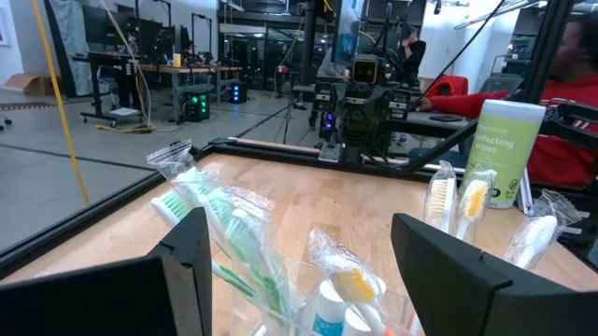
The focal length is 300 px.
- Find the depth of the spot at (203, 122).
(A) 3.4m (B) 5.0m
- (B) 5.0m
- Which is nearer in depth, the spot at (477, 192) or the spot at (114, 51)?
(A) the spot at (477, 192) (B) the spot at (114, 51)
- (A) the spot at (477, 192)
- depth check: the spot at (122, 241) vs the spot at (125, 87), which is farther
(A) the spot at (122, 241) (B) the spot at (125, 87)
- (B) the spot at (125, 87)
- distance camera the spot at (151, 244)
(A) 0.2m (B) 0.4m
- (B) 0.4m
